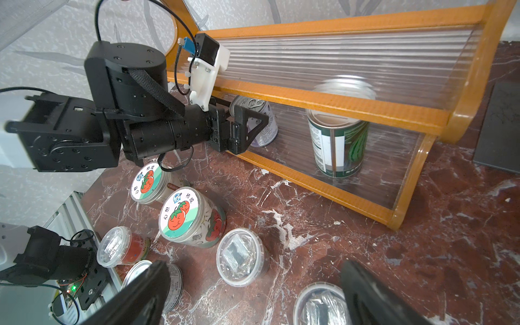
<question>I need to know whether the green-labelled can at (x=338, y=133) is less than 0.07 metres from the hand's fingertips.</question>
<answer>No</answer>
